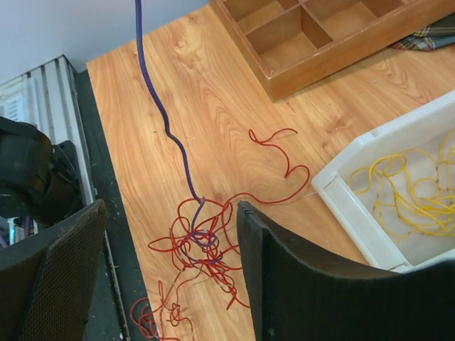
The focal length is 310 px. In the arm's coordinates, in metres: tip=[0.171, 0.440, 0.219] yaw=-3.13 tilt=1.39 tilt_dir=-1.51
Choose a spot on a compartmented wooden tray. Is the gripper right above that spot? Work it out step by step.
Compartmented wooden tray: at (301, 38)
Going straight down, the gripper lands at: (224, 280)
Error right in the picture ≈ 0.131 m
Error up in the picture ≈ 0.317 m
Picture right, in the arm's axes = (cos(yaw), sin(yaw)) = (cos(-3.13), sin(-3.13)) = (-1.000, -0.012)
Picture up, in the arm's axes = (-sin(yaw), cos(yaw)) = (0.012, -1.000)
Move = error right × picture right + error up × picture up = 0.131 × (-1.000, -0.012) + 0.317 × (0.012, -1.000) = (-0.127, -0.319) m
Target = tip + move = (0.171, 0.440) + (-0.127, -0.319) = (0.044, 0.121) m
Distance to move = √((-0.127)² + (-0.319)²) = 0.343 m
Lined up (within 0.02 m)? 0.343 ≥ 0.02, so no
